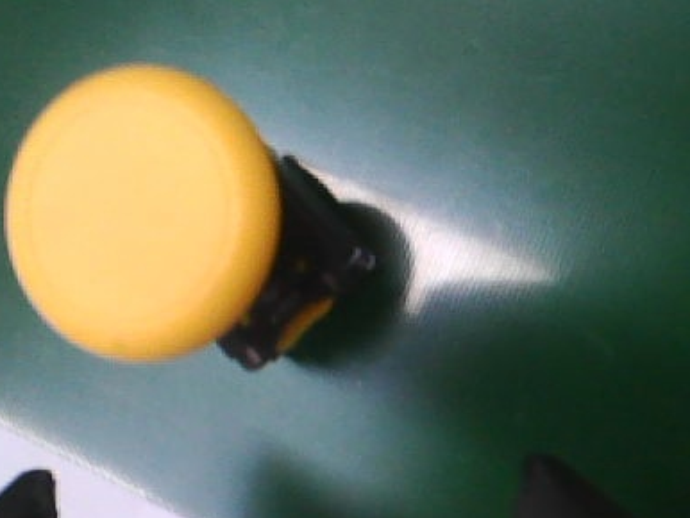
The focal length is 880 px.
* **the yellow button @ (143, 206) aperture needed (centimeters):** 4
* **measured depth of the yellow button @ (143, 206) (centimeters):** 11
